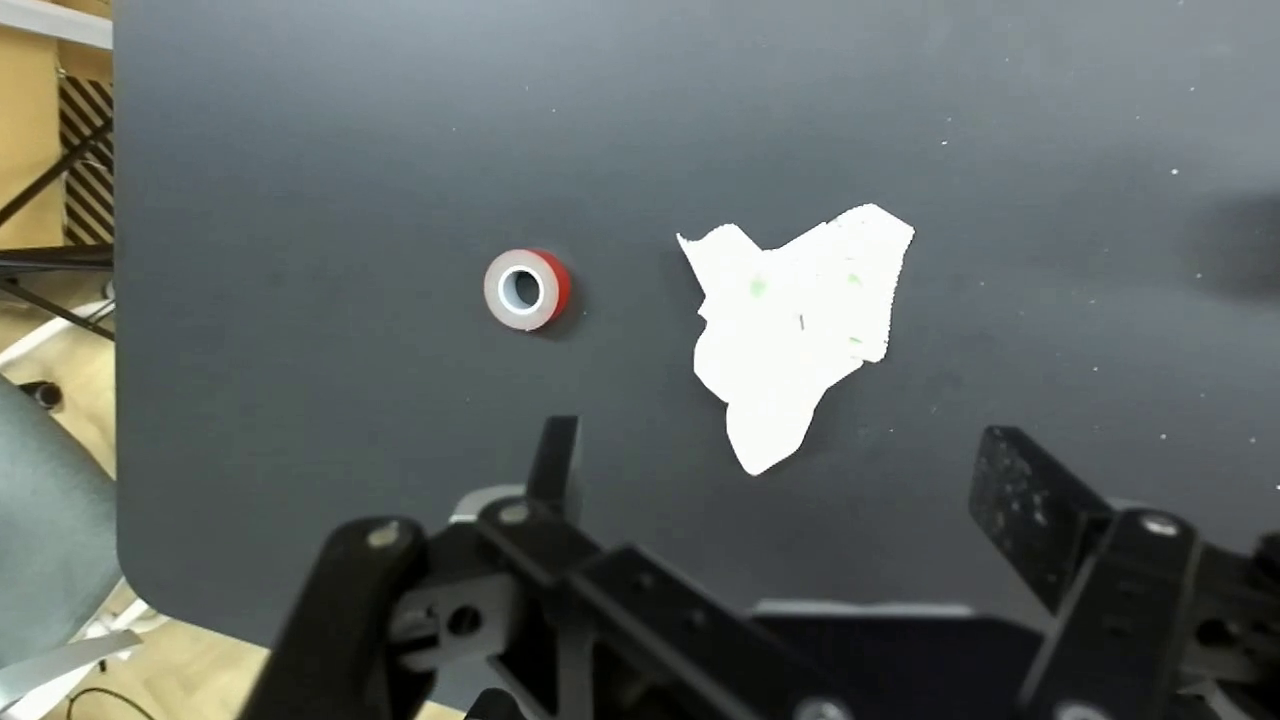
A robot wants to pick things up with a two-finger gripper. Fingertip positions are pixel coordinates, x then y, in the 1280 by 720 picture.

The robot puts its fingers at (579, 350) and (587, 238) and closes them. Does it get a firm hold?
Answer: No

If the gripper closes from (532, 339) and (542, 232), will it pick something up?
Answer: Yes

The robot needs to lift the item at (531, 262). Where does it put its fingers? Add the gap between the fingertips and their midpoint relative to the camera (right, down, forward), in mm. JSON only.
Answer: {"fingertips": [[517, 234], [548, 338]], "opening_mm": 72, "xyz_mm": [-75, -52, 493]}

